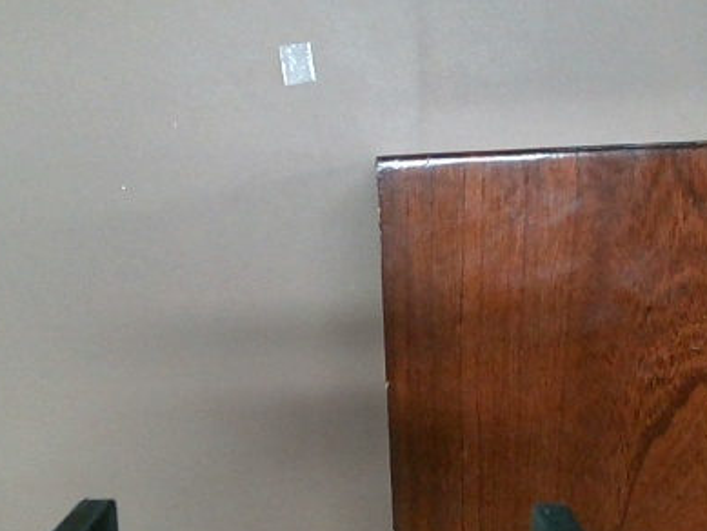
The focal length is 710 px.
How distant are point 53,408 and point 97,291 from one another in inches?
4.16

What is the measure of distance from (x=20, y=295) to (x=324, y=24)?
0.321 m

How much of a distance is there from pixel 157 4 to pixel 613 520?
1.519ft

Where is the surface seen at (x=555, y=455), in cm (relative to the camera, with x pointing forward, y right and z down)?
(35.1, 10.1, 9.5)

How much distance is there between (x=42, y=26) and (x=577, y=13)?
402mm

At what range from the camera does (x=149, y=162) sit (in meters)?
0.546

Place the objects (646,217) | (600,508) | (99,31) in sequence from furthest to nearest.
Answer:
(99,31) > (600,508) > (646,217)

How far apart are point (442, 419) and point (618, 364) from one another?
0.091m

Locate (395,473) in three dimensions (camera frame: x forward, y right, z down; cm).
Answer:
(35.7, 2.1, 10.6)

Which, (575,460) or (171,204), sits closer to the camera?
(575,460)

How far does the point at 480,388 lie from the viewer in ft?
1.135

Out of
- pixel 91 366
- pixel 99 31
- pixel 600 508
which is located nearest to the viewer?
pixel 600 508

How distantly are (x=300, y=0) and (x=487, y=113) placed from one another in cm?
16.3

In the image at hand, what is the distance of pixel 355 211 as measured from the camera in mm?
546

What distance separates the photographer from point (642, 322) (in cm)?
34.1

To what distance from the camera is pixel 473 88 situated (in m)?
0.530

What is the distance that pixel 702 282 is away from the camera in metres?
0.338

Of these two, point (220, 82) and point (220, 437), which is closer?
point (220, 82)

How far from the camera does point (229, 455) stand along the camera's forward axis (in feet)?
1.894

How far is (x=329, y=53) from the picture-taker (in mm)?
530

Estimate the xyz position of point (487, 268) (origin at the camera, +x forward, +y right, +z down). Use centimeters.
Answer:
(33.8, 6.4, 0.1)

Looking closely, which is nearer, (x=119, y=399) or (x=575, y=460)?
(x=575, y=460)

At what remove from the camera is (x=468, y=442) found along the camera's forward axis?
350 millimetres
